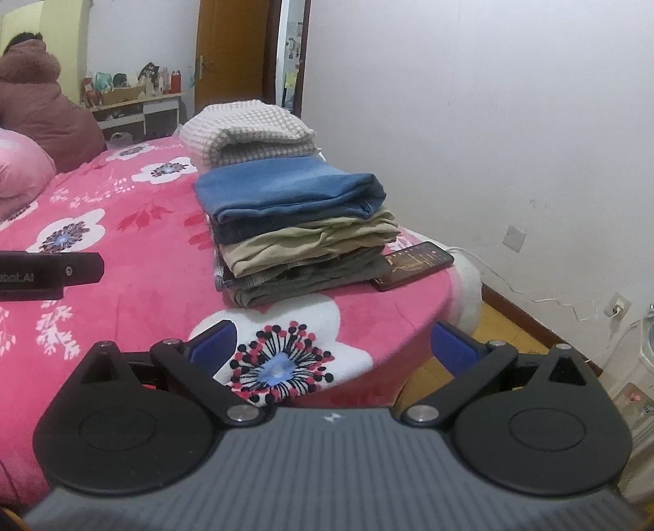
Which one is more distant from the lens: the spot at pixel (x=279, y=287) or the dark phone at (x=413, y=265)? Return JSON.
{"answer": "dark phone at (x=413, y=265)"}
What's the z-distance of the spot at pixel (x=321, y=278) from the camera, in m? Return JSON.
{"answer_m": 0.420}
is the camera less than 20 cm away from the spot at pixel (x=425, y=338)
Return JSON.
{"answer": false}
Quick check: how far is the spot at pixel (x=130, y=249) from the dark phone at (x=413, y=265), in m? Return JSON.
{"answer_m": 0.509}
